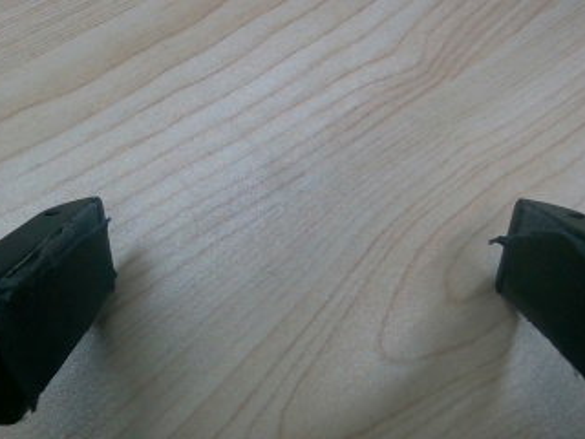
Looking at this photo, what's the depth of pixel (501, 46)? Use inches. 5.1 inches
How far into the scene is pixel (180, 70), counting from the camera? Use inches. 4.6 inches
Distance from pixel (59, 97) to pixel (487, 211)? Use inches. 4.9 inches
At what distance from the camera does pixel (167, 110) appear? Use inches. 4.4 inches
Depth of pixel (514, 311) from the viewer? Use inches. 3.9 inches
From this vantage point, how far off is pixel (59, 97)? Use inches. 4.4 inches
From the camera, how far is pixel (487, 211)? Use inches. 4.3 inches
how far away is pixel (412, 154) from the camera in this shot
Use inches. 4.4 inches
